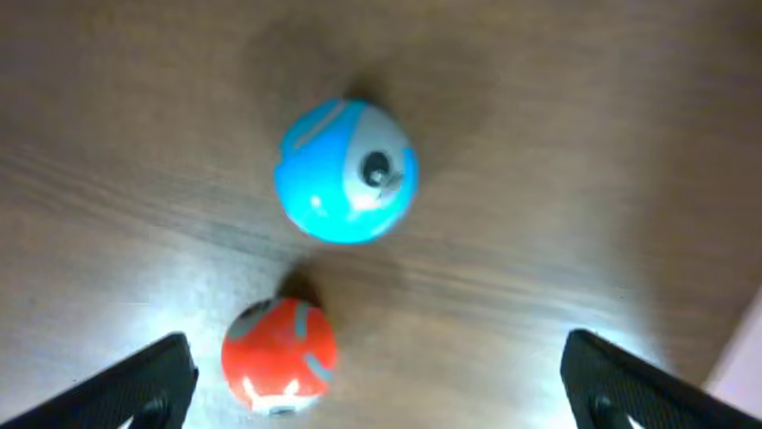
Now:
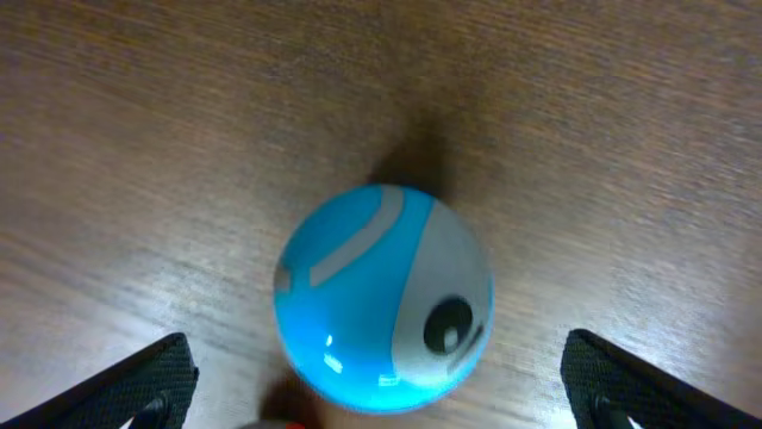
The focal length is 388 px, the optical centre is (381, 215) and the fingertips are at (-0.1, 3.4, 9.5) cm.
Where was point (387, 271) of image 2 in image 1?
[339, 138]
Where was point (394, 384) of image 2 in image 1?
[349, 212]
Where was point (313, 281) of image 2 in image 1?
[294, 148]
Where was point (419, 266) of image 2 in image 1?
[358, 134]
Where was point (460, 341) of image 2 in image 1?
[383, 176]
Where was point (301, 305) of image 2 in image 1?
[292, 166]
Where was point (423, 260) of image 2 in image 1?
[360, 130]
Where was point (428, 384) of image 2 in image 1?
[371, 208]
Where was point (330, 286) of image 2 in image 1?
[303, 150]
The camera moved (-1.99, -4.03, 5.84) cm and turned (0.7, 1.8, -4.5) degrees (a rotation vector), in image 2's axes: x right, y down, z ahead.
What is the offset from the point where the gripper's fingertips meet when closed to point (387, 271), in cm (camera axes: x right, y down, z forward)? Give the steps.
Match in image 1: (339, 138)
Lens distortion: small
Corrected for the turn = (339, 138) rotated by (-0.7, -1.8, 4.5) degrees = (333, 139)
Parallax in y = 139 - 271 = -132 px
Pixels from centre = 139 - 215 = -76 px
Depth = (focal length * move down - pixels from centre * move ahead) / parallax = (388 * (-4.03) - (-76) * 5.84) / (-132) = (-1563.64 - (-443.84)) / (-132) = -1119.8 / (-132) = 8.5 cm
Right of the camera = (x - centre x) * depth / focal length = (387 - 381) * 8.5 / 388 = 0.1 cm
Down from the camera = (y - centre y) * depth / focal length = (271 - 215) * 8.5 / 388 = 1.2 cm
Offset = (right, down, depth) - fingertips = (0.1, 1.2, 8.5) - (-0.1, 3.4, 9.5) = (0.2, -2.2, -1.0) cm
Would closing now pinch that exact spot? no
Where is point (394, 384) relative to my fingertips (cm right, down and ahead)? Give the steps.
Match in image 1: (349, 212)
Lens distortion: small
Corrected for the turn = (349, 212) rotated by (-0.7, -1.8, 4.5) degrees = (337, 214)
Parallax in y = 214 - 384 = -170 px
Pixels from centre = 214 - 215 = -1 px
Depth = (focal length * move down - pixels from centre * move ahead) / parallax = (388 * (-4.03) - (-1) * 5.84) / (-170) = (-1563.64 - (-5.84)) / (-170) = -1557.8 / (-170) = 9.2 cm
Right of the camera = (x - centre x) * depth / focal length = (394 - 381) * 9.2 / 388 = 0.3 cm
Down from the camera = (y - centre y) * depth / focal length = (384 - 215) * 9.2 / 388 = 4.0 cm
Offset = (right, down, depth) - fingertips = (0.3, 4.0, 9.2) - (-0.1, 3.4, 9.5) = (0.4, 0.6, -0.3) cm
Would closing now pinch that exact spot? yes
